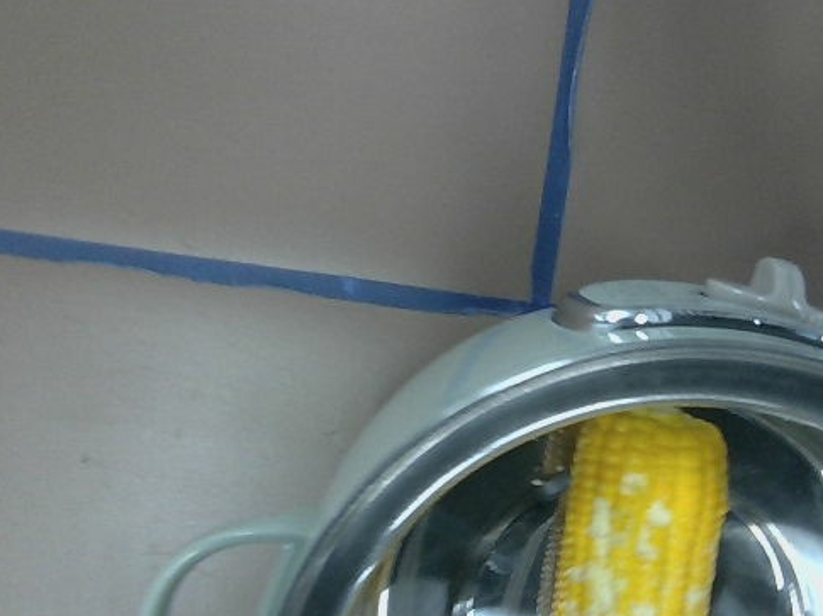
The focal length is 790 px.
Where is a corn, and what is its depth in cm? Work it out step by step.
Pixel: (643, 506)
Edge pixels: (555, 583), (708, 602)
Span in pixels = √((708 - 555)² + (602 - 583)²) = 154 px
Real span ≈ 5.0 cm
Depth = focal length × real span / span in pixels = 790 × 5.0 / 154 = 25.6 cm
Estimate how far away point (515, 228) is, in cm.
32.8
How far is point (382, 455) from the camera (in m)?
0.201
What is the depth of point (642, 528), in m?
0.244
